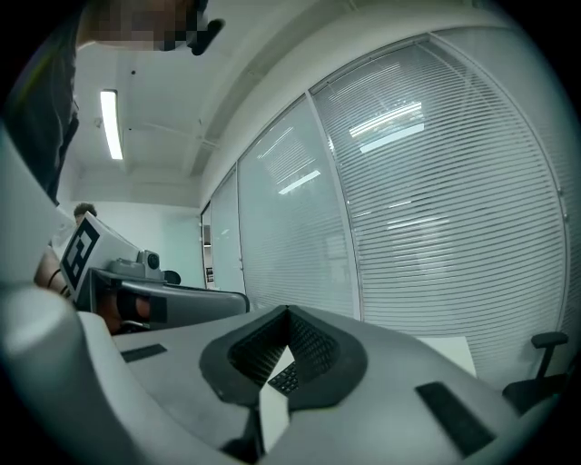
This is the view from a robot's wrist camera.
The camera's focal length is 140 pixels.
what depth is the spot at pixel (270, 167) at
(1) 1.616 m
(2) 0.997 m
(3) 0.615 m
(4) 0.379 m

(2)

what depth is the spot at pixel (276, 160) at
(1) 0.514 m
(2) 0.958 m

(2)

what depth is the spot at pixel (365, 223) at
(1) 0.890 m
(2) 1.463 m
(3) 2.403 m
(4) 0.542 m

(4)

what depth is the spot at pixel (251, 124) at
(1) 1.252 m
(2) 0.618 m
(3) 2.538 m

(1)

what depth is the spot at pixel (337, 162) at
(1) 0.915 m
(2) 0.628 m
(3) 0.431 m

(2)

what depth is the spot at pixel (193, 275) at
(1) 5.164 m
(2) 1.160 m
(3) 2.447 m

(3)

